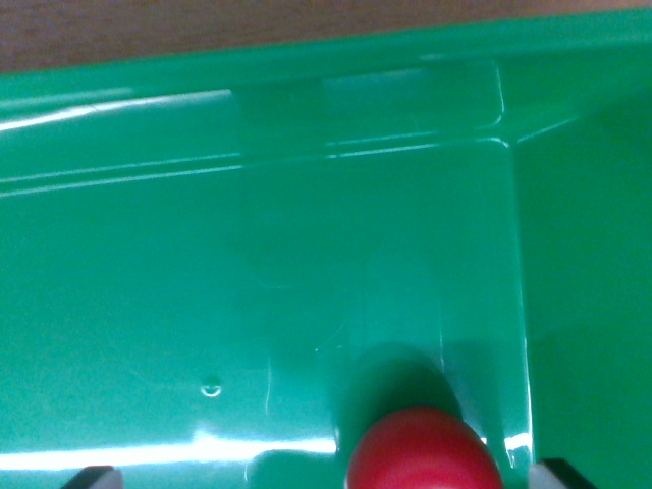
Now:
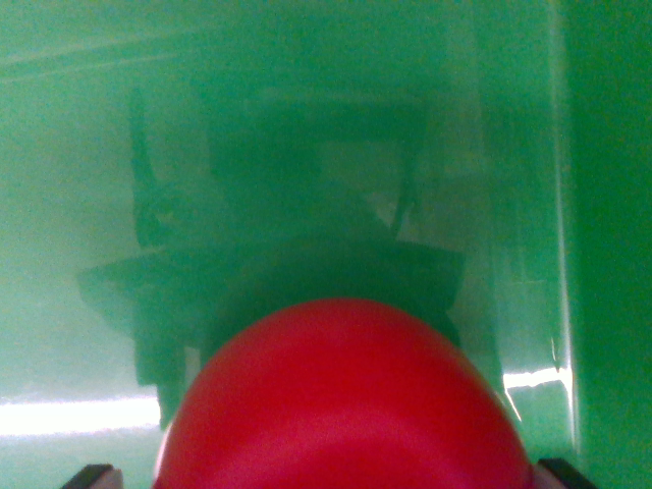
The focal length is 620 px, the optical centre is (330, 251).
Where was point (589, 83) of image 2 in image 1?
[533, 309]
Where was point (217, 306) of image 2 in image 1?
[362, 402]
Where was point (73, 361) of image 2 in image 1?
[296, 426]
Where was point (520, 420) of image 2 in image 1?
[506, 464]
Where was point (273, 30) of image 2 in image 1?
[393, 283]
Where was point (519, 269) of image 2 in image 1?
[504, 389]
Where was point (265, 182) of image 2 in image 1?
[386, 347]
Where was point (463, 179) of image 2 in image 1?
[477, 347]
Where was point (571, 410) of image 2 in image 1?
[532, 460]
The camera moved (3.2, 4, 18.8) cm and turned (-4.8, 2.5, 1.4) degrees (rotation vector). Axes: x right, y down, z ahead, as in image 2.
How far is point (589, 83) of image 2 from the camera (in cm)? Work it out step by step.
Match in image 1: (533, 309)
Lens distortion: small
Without the rotation = (533, 309) rotated by (4.8, -2.5, -1.4) degrees = (503, 252)
Parallax in y = 252 - 83 = 169 px
Pixels from centre = 252 - 251 = 1 px
Depth = (focal length · move down - pixels from centre · move ahead) / parallax = (620 · 4 - 1 · 18.8) / 169 = (2480 - 18.8) / 169 = 2461.2 / 169 = 14.6 cm
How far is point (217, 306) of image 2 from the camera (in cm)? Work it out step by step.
Match in image 1: (362, 402)
Lens distortion: small
Without the rotation = (362, 402) rotated by (4.8, -2.5, -1.4) degrees = (338, 347)
Parallax in x = 338 - 217 = 121 px
Pixels from centre = 338 - 330 = 8 px
Depth = (focal length · move right - pixels from centre · move ahead) / parallax = (620 · 3.2 - 8 · 18.8) / 121 = (1984 - 150.4) / 121 = 1833.6 / 121 = 15.2 cm
